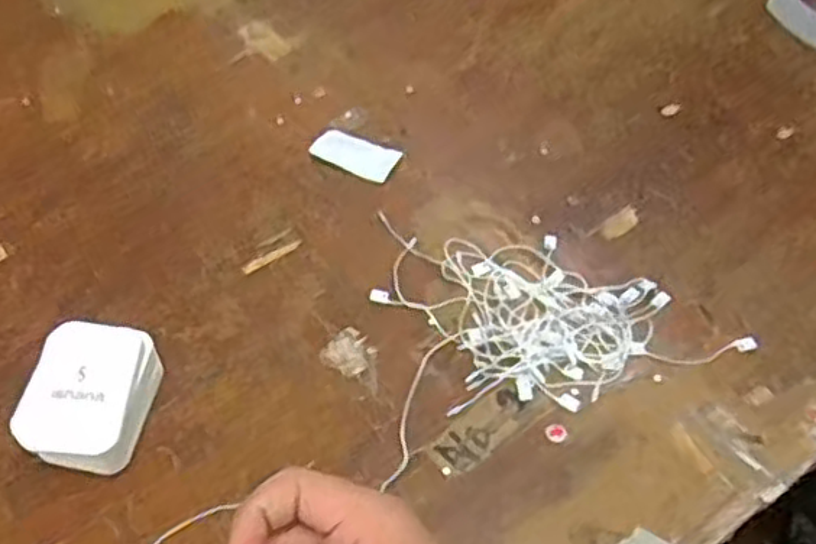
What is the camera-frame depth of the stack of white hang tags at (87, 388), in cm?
43.9
